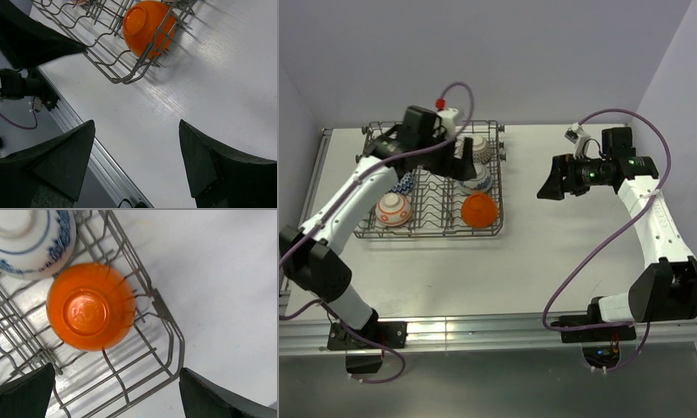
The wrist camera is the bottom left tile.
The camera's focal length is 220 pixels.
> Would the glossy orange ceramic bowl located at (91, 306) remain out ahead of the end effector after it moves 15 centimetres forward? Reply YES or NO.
NO.
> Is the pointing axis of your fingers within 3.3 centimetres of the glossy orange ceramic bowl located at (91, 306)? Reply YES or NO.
NO.
